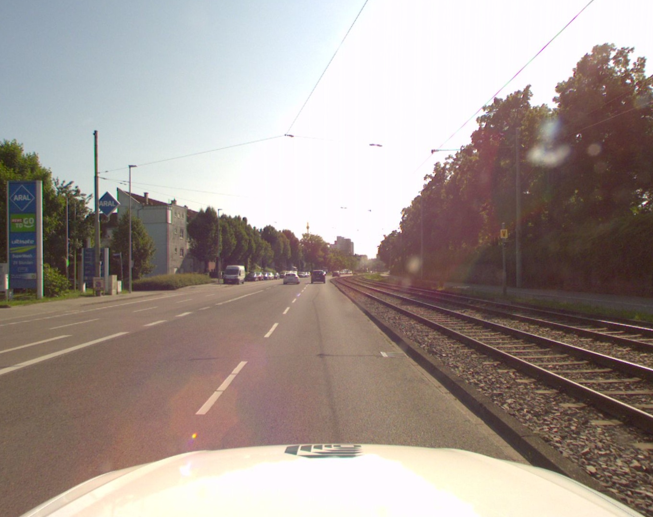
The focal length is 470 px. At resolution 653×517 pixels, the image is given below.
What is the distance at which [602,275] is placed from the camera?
22.9 metres

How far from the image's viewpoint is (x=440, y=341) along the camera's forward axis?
33.4 ft

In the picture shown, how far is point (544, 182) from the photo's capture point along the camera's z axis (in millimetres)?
31996

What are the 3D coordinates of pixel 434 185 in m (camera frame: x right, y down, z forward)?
(14.66, -9.79, 64.30)

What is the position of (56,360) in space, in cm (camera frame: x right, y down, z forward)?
(-476, 177, 807)

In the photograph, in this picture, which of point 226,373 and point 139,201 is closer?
point 226,373

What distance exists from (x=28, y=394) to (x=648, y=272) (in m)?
22.1

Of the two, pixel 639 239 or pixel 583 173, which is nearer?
pixel 639 239

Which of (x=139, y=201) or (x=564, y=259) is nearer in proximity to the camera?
(x=564, y=259)

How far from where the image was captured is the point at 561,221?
99.2 feet

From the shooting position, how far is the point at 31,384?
6427 mm

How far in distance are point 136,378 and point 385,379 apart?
363cm

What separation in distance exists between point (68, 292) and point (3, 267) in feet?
20.6

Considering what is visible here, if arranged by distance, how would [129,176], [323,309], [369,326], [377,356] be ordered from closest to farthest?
[377,356], [369,326], [323,309], [129,176]

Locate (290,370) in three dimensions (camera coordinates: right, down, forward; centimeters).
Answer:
(-56, 170, 718)

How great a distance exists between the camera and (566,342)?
1014 centimetres

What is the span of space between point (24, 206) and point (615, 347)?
1142 inches

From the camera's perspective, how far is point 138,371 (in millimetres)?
7145

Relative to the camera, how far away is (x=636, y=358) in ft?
26.9

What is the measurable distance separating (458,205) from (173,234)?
130ft

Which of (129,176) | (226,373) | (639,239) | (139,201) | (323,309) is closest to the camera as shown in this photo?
(226,373)

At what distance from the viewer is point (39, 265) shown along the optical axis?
26.4 m

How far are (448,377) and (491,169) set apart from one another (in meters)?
39.7
